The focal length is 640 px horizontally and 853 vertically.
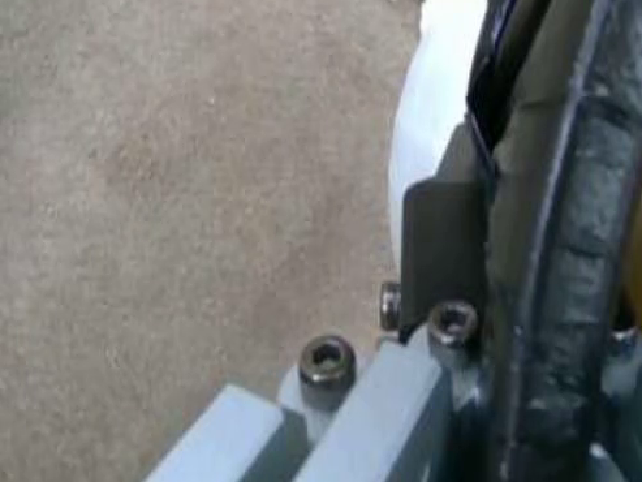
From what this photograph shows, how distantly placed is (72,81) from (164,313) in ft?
0.435

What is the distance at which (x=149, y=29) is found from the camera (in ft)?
1.544

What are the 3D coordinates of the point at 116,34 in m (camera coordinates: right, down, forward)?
(-0.139, -0.109, 0.464)

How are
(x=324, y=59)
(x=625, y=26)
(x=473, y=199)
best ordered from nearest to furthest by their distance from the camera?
(x=625, y=26) → (x=473, y=199) → (x=324, y=59)

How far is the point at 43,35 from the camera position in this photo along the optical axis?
0.453m

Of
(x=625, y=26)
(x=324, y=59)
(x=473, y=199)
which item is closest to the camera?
(x=625, y=26)

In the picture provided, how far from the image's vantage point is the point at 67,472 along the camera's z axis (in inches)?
15.96

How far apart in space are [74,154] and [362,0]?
231 mm

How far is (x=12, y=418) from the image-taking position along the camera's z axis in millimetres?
405

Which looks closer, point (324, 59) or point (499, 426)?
point (499, 426)

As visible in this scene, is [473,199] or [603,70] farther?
[473,199]

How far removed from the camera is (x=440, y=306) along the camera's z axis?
0.097 meters

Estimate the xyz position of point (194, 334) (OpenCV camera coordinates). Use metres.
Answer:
(-0.079, 0.044, 0.437)

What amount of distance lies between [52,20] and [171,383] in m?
0.201

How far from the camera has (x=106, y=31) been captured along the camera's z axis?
46.3cm

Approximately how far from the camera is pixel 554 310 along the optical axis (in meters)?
0.071

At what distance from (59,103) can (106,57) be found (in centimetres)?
3.8

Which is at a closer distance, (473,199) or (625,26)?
(625,26)

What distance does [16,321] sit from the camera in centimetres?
41.6

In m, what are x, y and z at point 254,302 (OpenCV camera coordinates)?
(-0.042, 0.030, 0.450)

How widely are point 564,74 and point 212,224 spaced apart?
39.7 cm

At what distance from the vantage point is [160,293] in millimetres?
437
